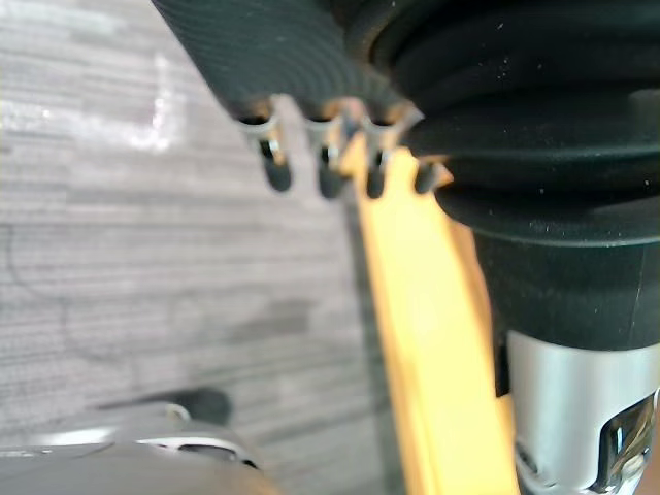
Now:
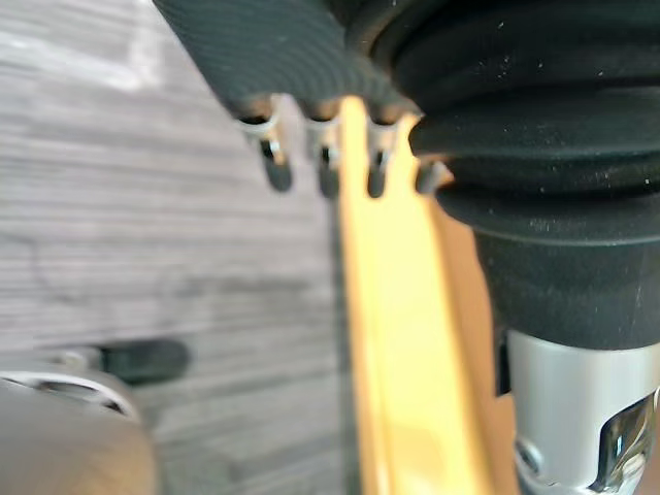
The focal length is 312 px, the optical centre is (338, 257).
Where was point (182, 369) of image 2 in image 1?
[225, 419]
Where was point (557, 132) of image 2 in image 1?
on the gripper
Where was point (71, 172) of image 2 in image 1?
[109, 233]
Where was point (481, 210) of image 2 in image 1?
on the gripper
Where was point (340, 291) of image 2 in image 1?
[370, 326]
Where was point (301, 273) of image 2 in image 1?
[330, 311]
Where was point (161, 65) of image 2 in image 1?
[186, 124]
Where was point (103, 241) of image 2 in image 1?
[142, 297]
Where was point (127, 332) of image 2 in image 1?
[168, 387]
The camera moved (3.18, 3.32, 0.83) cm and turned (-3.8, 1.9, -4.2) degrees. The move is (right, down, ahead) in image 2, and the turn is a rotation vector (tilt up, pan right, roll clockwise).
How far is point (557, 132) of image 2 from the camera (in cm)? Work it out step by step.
In image 1: it moves with the camera, so can't triangulate
Depth ≈ 4.7 cm
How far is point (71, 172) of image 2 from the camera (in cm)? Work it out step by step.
In image 1: (109, 233)
Lens distortion: small
Without the rotation = (109, 233) rotated by (3.8, -1.9, 4.2) degrees = (94, 193)
Disparity in x = 94 - 71 = 23 px
Pixels from centre = 94 - 338 = -244 px
Depth = (focal length · move right - pixels from centre · move ahead) / disparity = (312 · 3.18 - (-244) · 0.83) / 23 = (992.16 - (-202.52)) / 23 = 1194.68 / 23 = 51.9 cm
